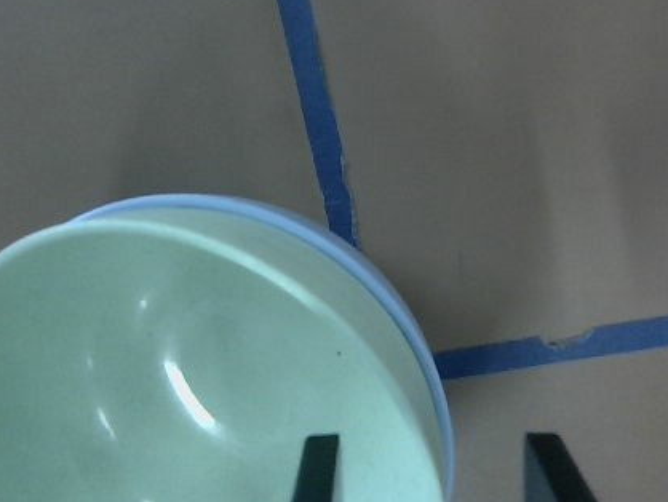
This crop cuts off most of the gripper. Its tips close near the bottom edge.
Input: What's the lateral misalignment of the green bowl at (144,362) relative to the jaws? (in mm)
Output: Something like 86 millimeters left.
